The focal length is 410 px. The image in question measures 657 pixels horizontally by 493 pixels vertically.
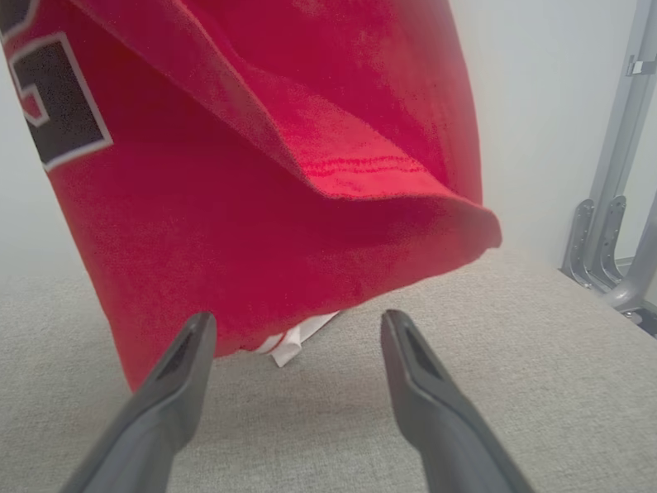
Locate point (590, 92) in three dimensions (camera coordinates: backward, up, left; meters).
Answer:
(-0.787, 0.273, -0.465)

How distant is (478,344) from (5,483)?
291mm

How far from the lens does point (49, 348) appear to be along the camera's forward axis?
282 millimetres

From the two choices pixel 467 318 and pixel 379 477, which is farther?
pixel 467 318

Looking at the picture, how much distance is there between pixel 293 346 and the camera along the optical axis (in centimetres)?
27.6

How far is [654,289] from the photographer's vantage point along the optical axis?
767mm

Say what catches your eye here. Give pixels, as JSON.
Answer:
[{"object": "garment", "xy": [260, 205]}]

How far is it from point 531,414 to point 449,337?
0.07m

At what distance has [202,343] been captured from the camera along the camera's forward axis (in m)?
0.09

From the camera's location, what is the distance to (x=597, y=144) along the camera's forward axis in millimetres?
831

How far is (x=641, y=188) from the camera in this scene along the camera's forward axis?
0.87 m

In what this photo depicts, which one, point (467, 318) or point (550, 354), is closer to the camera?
point (550, 354)

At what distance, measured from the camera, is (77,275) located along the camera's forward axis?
404mm

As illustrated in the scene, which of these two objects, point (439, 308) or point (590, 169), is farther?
point (590, 169)

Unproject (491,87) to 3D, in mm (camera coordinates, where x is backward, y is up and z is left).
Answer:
(-754, 272, -278)

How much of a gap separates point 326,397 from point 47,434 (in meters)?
0.16

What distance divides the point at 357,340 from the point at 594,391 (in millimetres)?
144

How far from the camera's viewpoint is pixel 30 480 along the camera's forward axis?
184 millimetres
